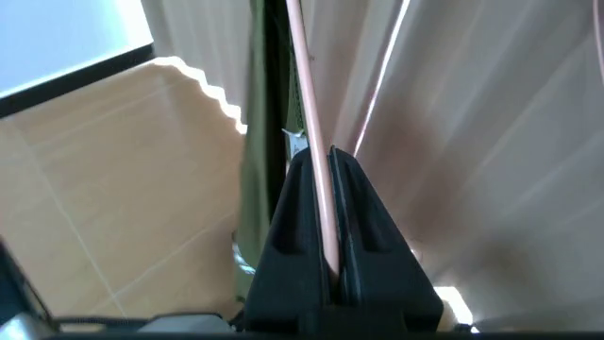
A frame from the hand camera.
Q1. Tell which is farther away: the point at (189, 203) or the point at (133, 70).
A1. The point at (133, 70) is deeper.

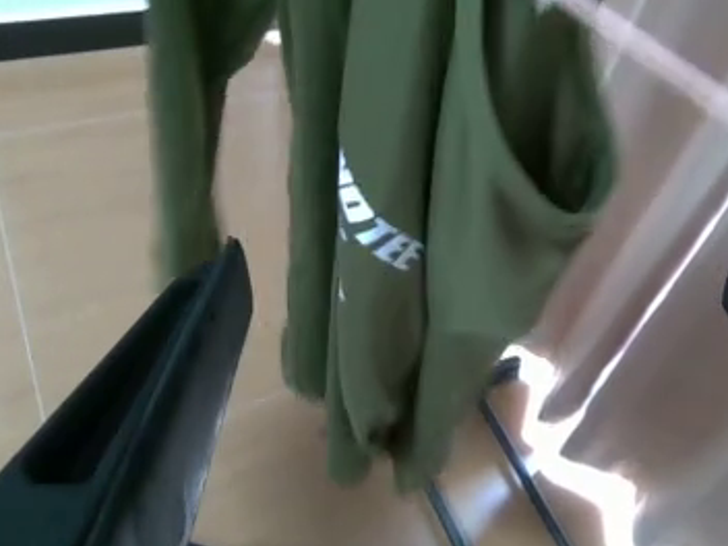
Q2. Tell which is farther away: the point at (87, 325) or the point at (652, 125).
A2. The point at (87, 325) is deeper.

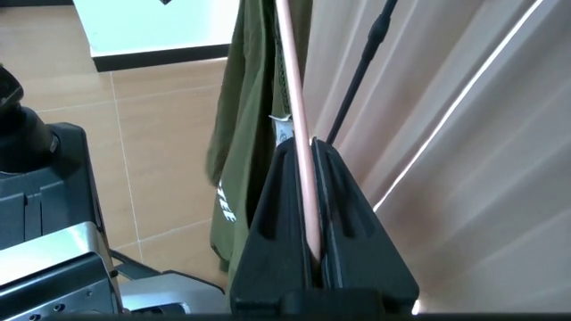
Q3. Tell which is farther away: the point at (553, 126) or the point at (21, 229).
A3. The point at (553, 126) is deeper.

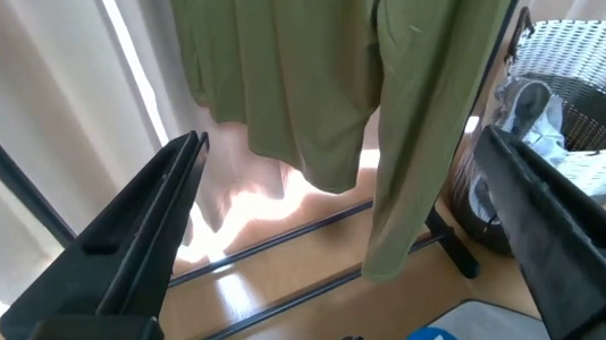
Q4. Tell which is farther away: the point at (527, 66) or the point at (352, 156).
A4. The point at (527, 66) is deeper.

